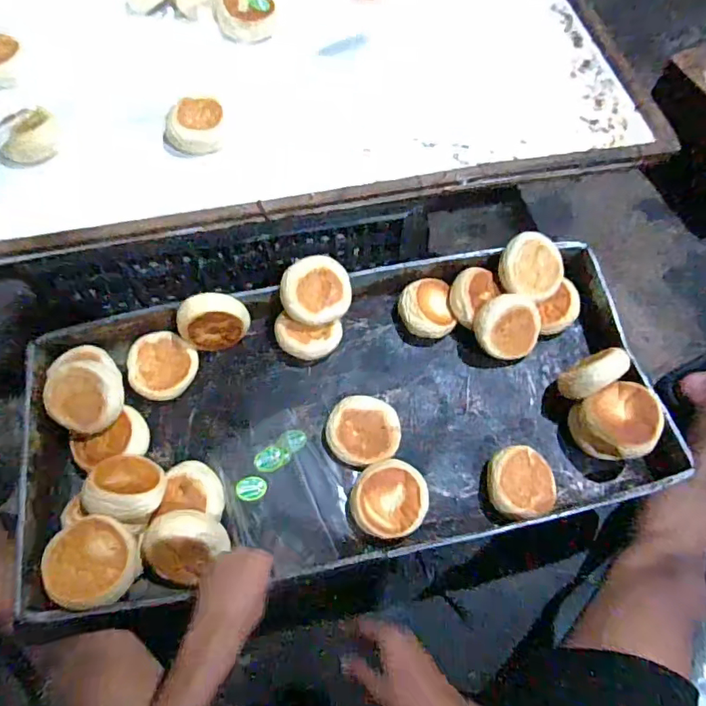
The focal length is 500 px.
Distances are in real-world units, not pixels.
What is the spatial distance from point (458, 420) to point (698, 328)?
1.893 feet

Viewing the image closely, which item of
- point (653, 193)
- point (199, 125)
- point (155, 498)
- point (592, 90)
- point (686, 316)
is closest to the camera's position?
point (155, 498)

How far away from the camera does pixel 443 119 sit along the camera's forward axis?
77.7 centimetres

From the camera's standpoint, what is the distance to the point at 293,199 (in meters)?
0.660

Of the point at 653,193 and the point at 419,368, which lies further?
the point at 653,193

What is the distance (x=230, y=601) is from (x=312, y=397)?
0.308 m

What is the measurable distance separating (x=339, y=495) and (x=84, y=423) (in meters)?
0.346

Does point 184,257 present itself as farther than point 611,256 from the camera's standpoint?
No

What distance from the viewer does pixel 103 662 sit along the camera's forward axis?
0.636 m

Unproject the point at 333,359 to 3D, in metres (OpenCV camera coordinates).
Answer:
(-0.029, 0.010, 0.737)

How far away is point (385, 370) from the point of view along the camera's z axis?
743mm

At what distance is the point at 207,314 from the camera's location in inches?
27.72

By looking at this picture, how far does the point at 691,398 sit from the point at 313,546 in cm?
66.8

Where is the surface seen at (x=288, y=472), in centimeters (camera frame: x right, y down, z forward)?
(-8.8, 16.3, 67.5)

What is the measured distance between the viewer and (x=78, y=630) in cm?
62.7

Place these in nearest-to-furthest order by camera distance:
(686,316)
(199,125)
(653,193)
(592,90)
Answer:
(199,125) < (592,90) < (686,316) < (653,193)

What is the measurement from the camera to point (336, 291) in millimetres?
700

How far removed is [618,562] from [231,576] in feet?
1.661

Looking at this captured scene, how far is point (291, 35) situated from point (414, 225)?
0.386 m

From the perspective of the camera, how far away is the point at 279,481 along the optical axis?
0.669 meters

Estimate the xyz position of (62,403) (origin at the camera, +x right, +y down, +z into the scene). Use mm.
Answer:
(-376, 65, 641)

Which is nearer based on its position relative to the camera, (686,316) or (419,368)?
(419,368)

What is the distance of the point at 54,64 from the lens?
30.02 inches
